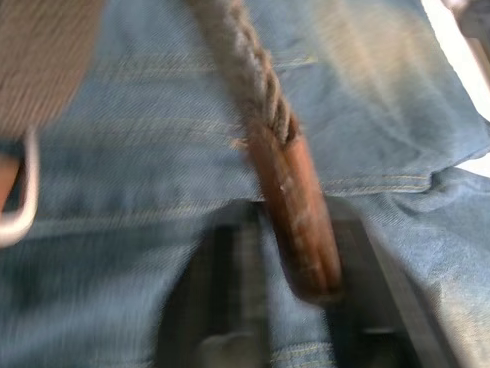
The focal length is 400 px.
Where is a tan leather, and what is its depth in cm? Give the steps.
Position in the image: (288, 179)
Endpoints: (274, 136), (323, 299)
Apparent span = √((323 - 274)² + (299 - 136)²) = 170 px
Actual span ≈ 2.9 cm
Distance from the camera = focal length × actual span / apparent span = 400 × 2.9 / 170 = 6.8 cm
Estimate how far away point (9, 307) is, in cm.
12.1
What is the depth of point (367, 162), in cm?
25.0
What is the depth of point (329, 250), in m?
0.069
